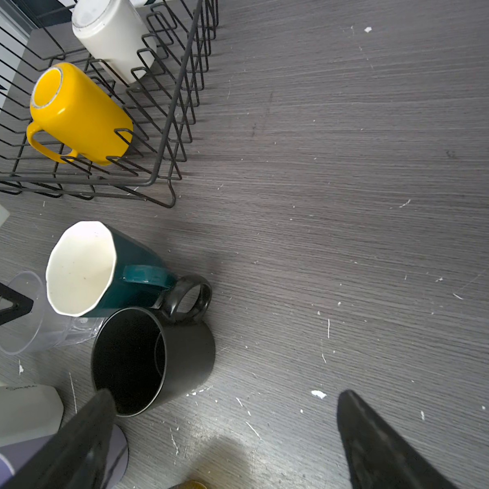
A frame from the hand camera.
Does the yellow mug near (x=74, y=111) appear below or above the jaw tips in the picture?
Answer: Above.
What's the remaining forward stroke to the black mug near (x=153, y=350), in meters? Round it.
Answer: 0.16
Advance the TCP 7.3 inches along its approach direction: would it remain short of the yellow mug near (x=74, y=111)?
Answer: Yes.
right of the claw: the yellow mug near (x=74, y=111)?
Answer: No.
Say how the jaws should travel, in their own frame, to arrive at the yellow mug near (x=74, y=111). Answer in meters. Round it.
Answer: left: 0.18, up: 0.08, forward: 0.28
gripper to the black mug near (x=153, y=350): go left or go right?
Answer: left
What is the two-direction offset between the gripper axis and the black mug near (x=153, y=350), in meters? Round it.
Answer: left: 0.09, down: 0.15
